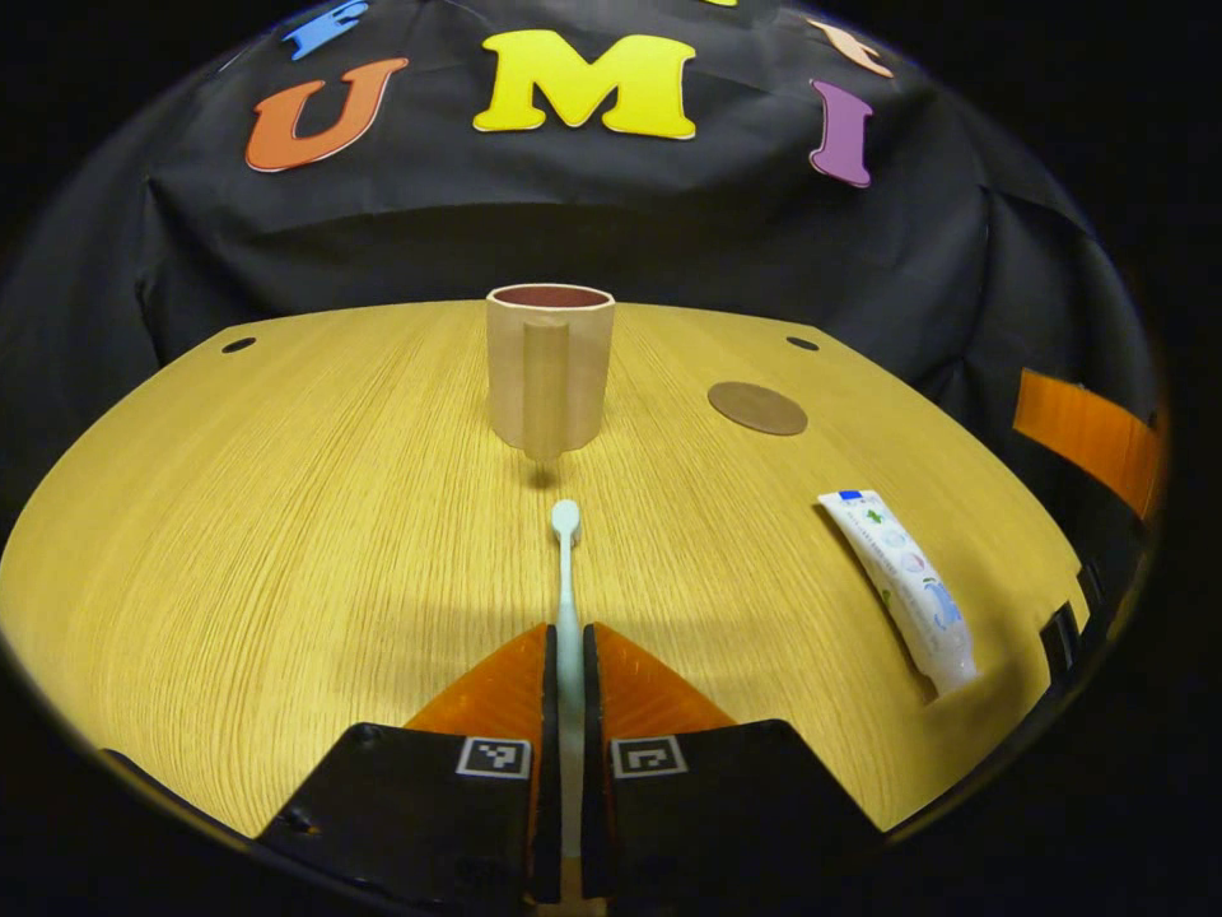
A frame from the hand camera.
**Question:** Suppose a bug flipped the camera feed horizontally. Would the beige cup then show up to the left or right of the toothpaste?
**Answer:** right

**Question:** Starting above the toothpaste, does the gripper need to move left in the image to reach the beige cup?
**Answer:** yes

